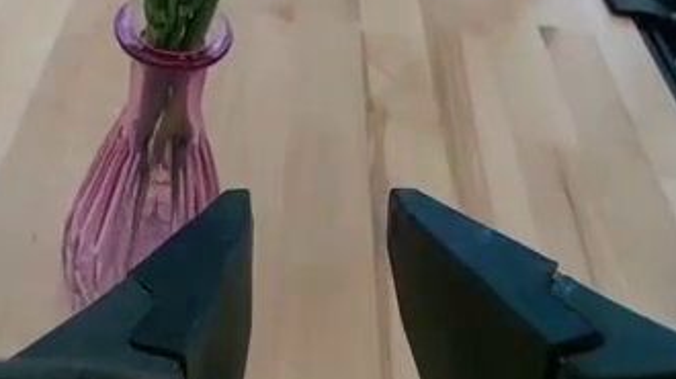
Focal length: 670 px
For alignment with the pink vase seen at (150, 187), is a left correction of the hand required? yes
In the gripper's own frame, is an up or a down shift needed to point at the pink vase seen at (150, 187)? Down.
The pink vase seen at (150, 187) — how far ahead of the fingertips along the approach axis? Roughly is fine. Roughly 0.11 meters.
